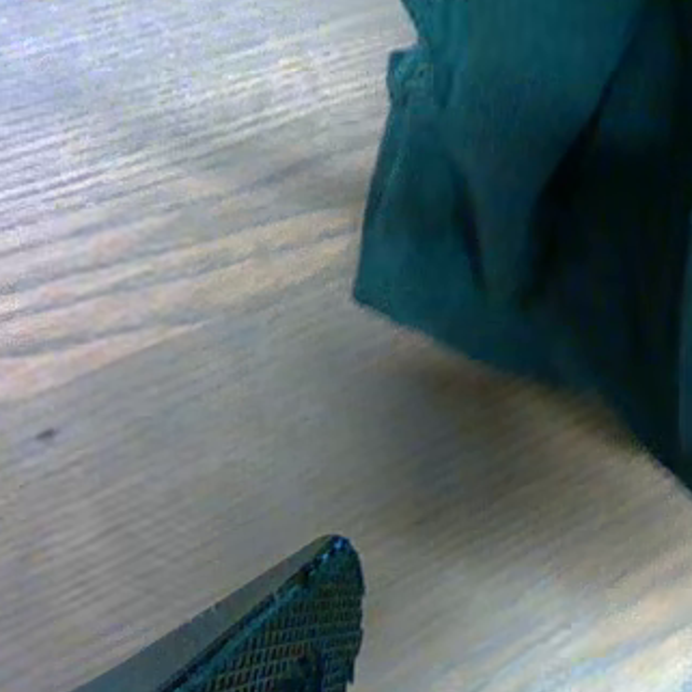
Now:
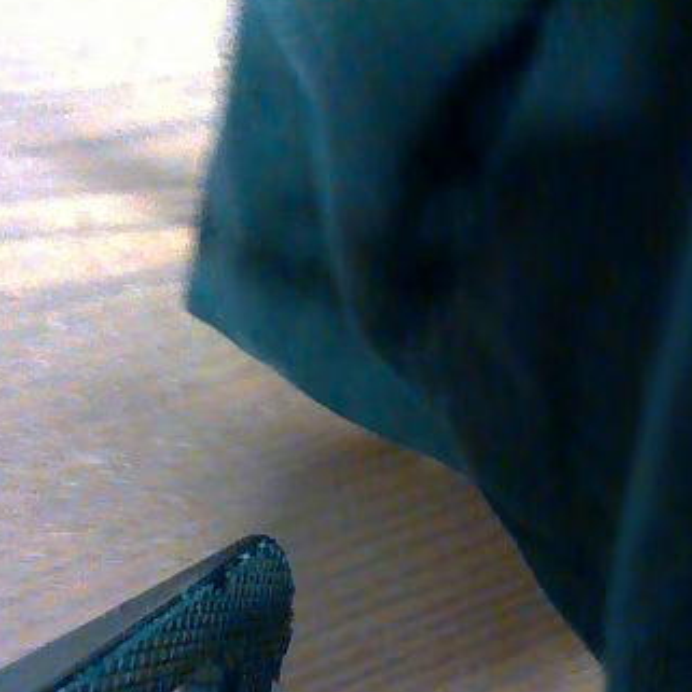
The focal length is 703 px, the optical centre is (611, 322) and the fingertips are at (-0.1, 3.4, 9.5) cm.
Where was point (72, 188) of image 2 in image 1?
[250, 224]
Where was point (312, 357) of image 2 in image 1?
[458, 322]
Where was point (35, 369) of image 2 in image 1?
[259, 355]
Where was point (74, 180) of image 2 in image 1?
[253, 217]
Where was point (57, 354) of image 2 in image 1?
[270, 343]
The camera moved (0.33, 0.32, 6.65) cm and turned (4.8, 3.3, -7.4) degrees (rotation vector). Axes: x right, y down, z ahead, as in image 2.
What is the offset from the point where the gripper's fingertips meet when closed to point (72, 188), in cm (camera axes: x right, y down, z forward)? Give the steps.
In image 1: (250, 224)
Lens distortion: small
With the camera's turn undone = (250, 224) rotated by (-4.8, -3.3, 7.4) degrees = (214, 232)
Shift in x = 214 - 72 = 142 px
Pixels from centre = 214 - 611 = -397 px
Depth = (focal length · move right - pixels from centre · move ahead) / shift = (703 · 0.33 - (-397) · 6.65) / 142 = (231.99 - (-2640.05)) / 142 = 2872.04 / 142 = 20.2 cm
Right of the camera ≈ -15.7 cm
Down from the camera ≈ -3.9 cm
Offset = (right, down, depth) - fingertips = (-15.7, -3.9, 20.2) - (-0.1, 3.4, 9.5) = (-15.6, -7.3, 10.7) cm
Between the fingers? no
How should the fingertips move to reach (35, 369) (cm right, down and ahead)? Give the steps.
In image 1: (259, 355)
Lens distortion: small
With the camera's turn undone = (259, 355) rotated by (-4.8, -3.3, 7.4) degrees = (200, 366)
Shift in x = 200 - 35 = 165 px
Pixels from centre = 200 - 611 = -411 px
Depth = (focal length · move right - pixels from centre · move ahead) / shift = (703 · 0.33 - (-411) · 6.65) / 165 = (231.99 - (-2733.15)) / 165 = 2965.14 / 165 = 18.0 cm
Right of the camera ≈ -15.0 cm
Down from the camera ≈ 1.2 cm
Offset = (right, down, depth) - fingertips = (-15.0, 1.2, 18.0) - (-0.1, 3.4, 9.5) = (-14.9, -2.2, 8.5) cm
Between the fingers? no
